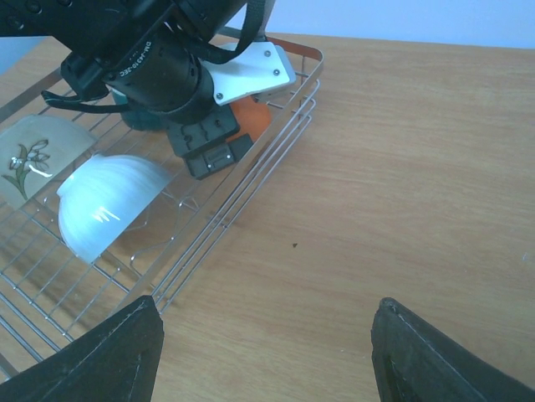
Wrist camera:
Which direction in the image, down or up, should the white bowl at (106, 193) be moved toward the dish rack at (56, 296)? down
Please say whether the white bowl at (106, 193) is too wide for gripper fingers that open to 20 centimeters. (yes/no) No.
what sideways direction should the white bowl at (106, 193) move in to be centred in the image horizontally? right
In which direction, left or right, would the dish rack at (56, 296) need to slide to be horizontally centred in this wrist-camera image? right
